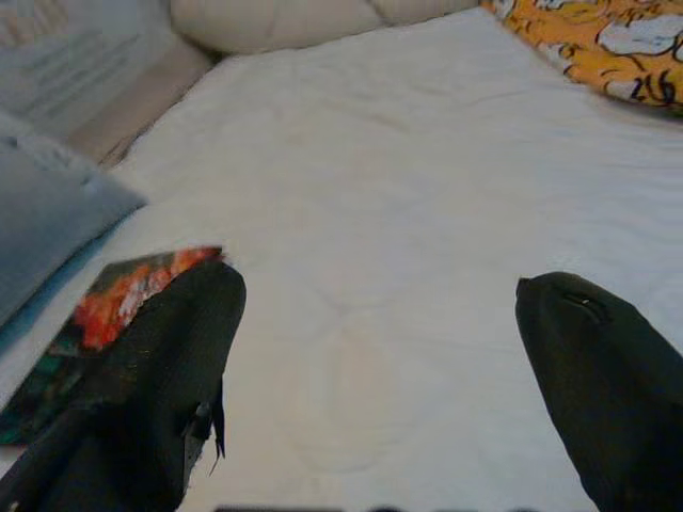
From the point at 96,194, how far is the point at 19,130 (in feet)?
0.318

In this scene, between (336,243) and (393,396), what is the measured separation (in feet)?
0.603

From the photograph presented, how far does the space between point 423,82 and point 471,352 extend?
0.557 meters

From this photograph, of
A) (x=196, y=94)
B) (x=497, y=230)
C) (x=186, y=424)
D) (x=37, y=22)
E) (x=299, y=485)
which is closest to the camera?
(x=186, y=424)

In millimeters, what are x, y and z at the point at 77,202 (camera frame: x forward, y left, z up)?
(486, 301, 60)

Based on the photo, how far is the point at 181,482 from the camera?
0.230ft

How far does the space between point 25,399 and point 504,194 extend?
18.64 inches

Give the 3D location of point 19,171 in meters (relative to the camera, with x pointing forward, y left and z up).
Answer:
(0.440, 0.330, 0.085)

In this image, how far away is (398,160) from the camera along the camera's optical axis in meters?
0.553

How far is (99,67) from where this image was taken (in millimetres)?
793

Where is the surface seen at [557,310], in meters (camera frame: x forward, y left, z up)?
(0.083, -0.040, -0.011)

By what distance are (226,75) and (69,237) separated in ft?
2.134

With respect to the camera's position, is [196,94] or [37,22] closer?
[37,22]

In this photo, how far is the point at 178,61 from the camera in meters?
1.005

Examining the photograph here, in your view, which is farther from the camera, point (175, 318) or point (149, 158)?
point (149, 158)

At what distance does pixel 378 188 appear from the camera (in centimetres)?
51.0

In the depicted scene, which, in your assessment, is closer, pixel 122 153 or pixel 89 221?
pixel 89 221

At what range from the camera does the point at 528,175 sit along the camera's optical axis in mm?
473

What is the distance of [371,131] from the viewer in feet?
2.068

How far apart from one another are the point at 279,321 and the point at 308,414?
0.310 feet

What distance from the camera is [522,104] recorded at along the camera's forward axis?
60.4 cm

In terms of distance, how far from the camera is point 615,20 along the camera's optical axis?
752 millimetres

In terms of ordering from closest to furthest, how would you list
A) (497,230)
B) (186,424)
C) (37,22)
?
(186,424), (497,230), (37,22)
